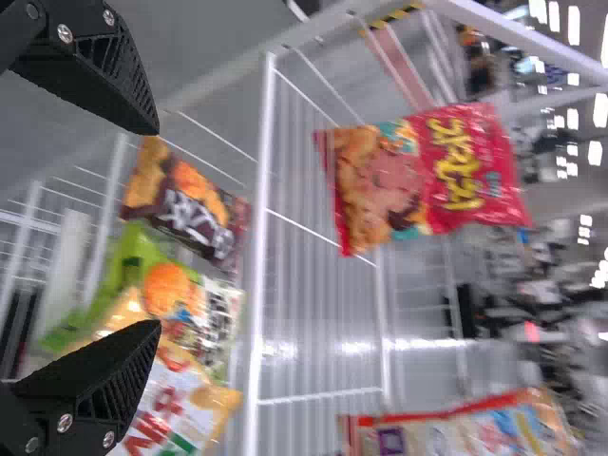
For the spot at pixel (150,130) and the spot at pixel (27,90), whose distance to the camera is larger?
Answer: The spot at pixel (27,90).
Find any crackers. Give the pixel, then the depth in mm. Answer n/a if you can't see it.
Answer: (465,433), 362 mm
how far away is the spot at pixel (129,219) from the camera in this shot
Answer: 465 mm.
